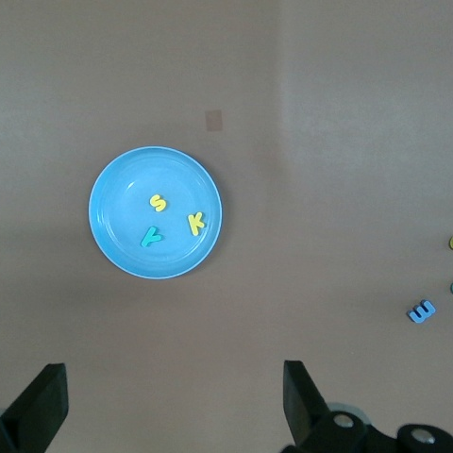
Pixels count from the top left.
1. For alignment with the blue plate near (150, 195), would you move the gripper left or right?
For the blue plate near (150, 195), it's left.
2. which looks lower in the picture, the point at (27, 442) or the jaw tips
The point at (27, 442) is lower in the picture.
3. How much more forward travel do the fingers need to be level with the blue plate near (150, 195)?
Estimated 40.2 centimeters.
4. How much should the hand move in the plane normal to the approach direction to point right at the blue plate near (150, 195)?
Move 6.6 centimeters to the left and 8.0 centimeters up.
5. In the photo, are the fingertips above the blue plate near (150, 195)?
No.
